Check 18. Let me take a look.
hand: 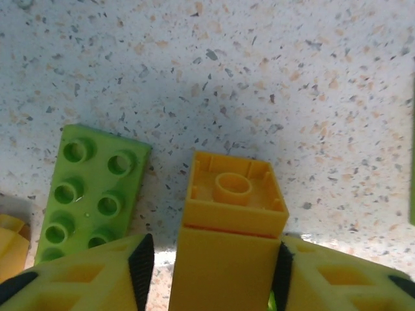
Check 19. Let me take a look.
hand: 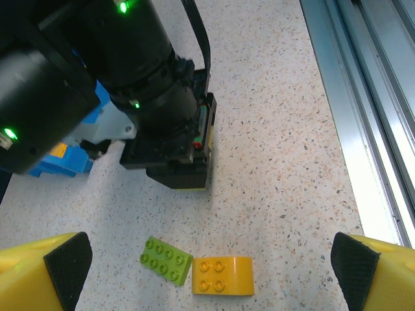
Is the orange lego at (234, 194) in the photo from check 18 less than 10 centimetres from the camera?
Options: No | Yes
Yes
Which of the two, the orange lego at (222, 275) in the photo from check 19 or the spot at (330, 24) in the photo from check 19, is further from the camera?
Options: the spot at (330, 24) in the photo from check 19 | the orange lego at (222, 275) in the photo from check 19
the spot at (330, 24) in the photo from check 19
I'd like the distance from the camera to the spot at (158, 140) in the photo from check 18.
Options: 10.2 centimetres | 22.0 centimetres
10.2 centimetres
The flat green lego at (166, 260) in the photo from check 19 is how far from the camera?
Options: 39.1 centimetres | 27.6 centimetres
27.6 centimetres
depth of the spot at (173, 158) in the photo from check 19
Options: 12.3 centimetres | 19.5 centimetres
19.5 centimetres
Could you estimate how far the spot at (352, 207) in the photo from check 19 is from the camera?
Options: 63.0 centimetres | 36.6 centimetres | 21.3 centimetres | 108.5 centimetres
21.3 centimetres
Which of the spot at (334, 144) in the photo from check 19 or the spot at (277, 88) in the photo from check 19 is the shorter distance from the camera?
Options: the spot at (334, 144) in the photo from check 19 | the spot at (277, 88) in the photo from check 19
the spot at (334, 144) in the photo from check 19
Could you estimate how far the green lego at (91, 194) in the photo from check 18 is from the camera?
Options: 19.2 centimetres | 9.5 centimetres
9.5 centimetres
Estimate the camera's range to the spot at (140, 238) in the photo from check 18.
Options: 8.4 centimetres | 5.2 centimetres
8.4 centimetres
